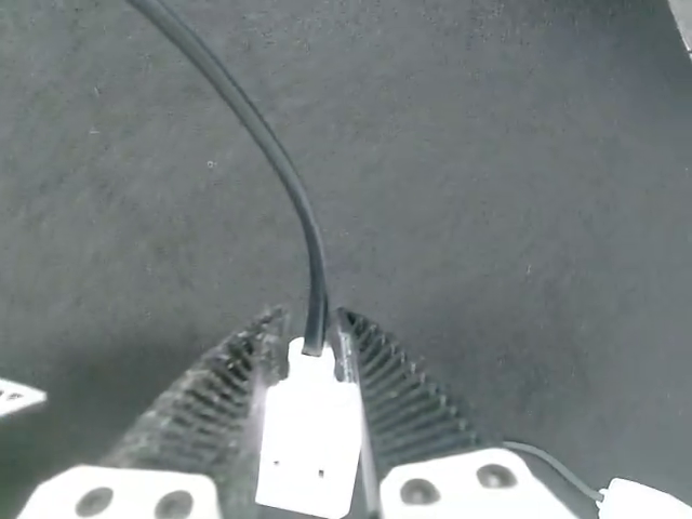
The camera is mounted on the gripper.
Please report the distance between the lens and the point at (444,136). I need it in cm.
About 26.6 centimetres.
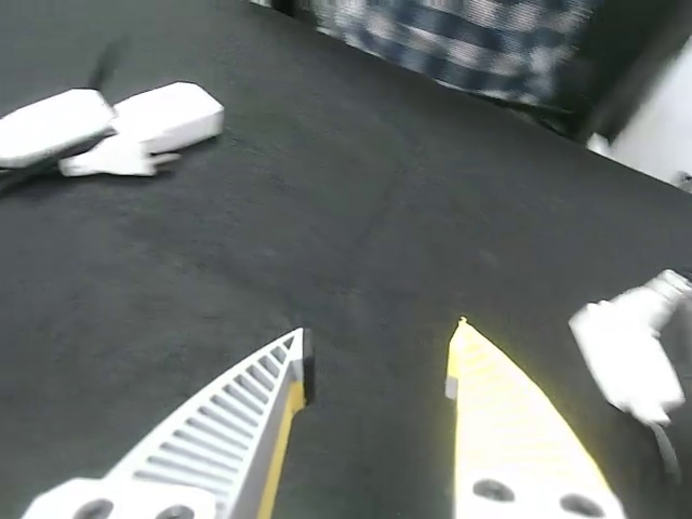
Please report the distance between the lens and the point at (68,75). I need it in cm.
About 28.5 centimetres.
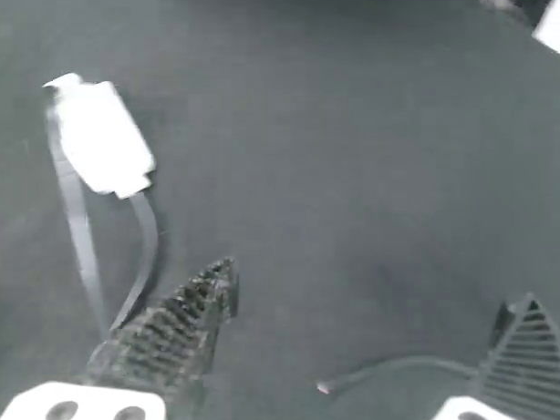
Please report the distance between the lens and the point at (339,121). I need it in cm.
About 24.6 centimetres.
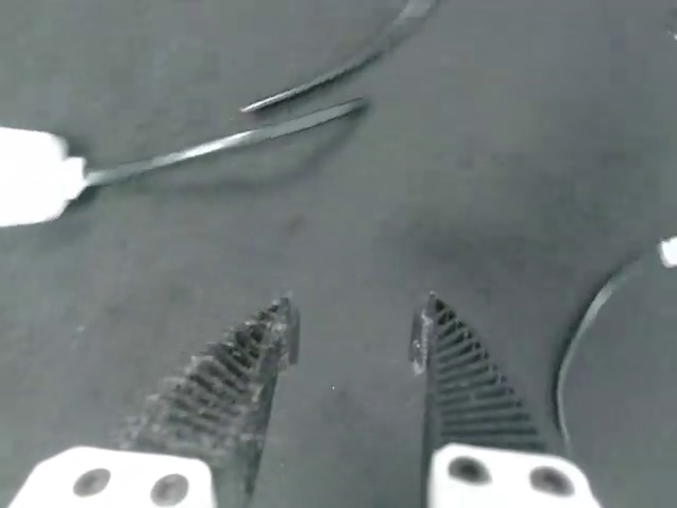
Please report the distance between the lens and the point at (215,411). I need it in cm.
About 9.1 centimetres.
